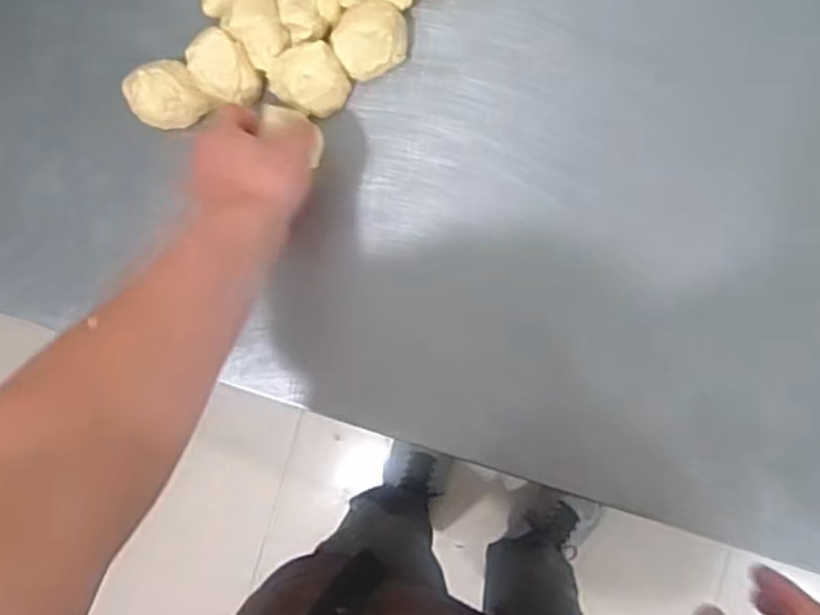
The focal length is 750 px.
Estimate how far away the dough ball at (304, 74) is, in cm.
59.5
